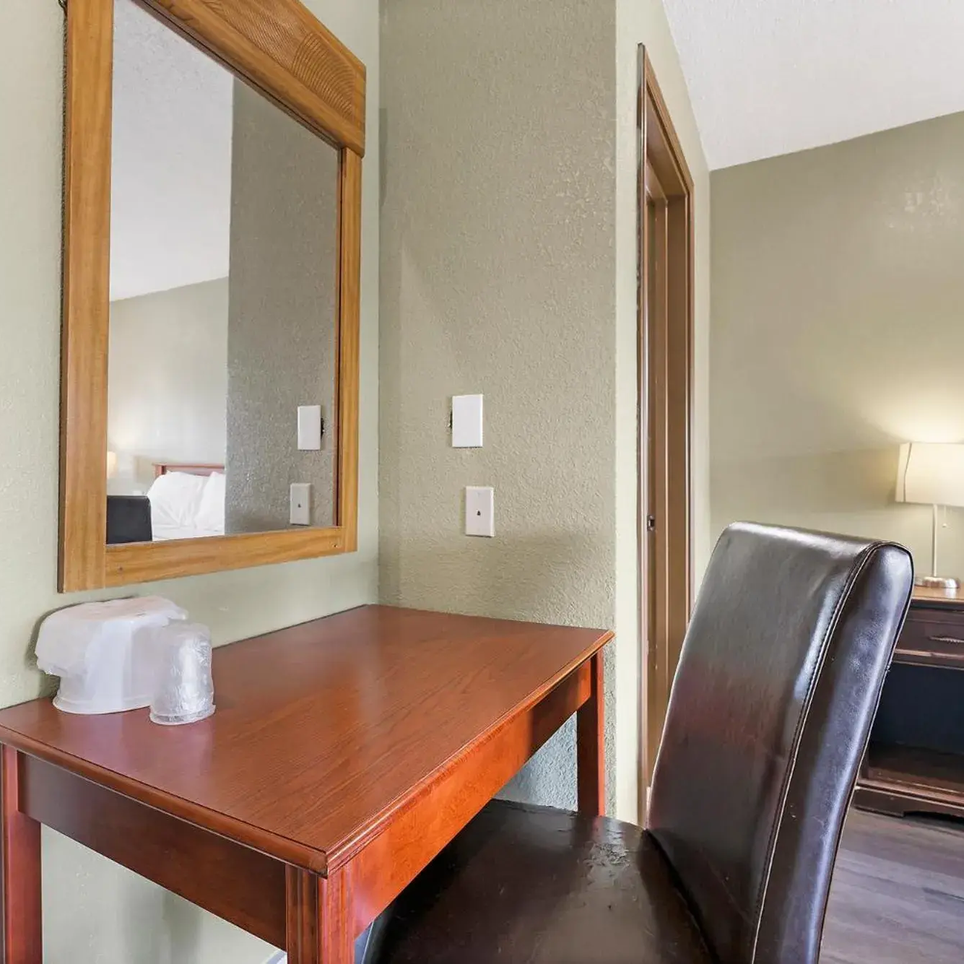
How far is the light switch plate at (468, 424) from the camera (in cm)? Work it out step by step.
Edges: (467, 394), (466, 448)
True span ≈ 12.3 cm
Span in the image = √((467 - 466)² + (448 - 394)²) = 54 px
Focal length ≈ 660 px
Distance = focal length · true span / span in the image = 660 · 12.3 / 54 = 150.3 cm
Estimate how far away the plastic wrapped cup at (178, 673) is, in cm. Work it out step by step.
Edges: (180, 620), (180, 725)
True span ≈ 13.5 cm
Span in the image = 725 - 620 = 105 px
Distance = focal length · true span / span in the image = 660 · 13.5 / 105 = 84.9 cm
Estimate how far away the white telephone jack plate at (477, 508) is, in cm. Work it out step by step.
Edges: (479, 486), (479, 537)
True span ≈ 11.6 cm
Span in the image = 537 - 486 = 51 px
Distance = focal length · true span / span in the image = 660 · 11.6 / 51 = 150.1 cm
